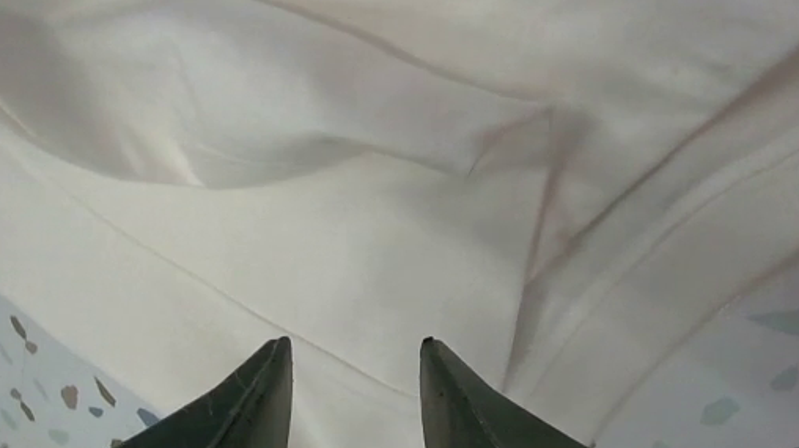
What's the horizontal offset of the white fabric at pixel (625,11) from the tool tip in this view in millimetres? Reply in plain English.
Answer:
Measured left/right from the fingertips, the white fabric at pixel (625,11) sits 63 mm right.
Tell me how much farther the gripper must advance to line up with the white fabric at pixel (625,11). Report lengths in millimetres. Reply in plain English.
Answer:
The approach depth from the fingertips to the white fabric at pixel (625,11) is about 58 mm.
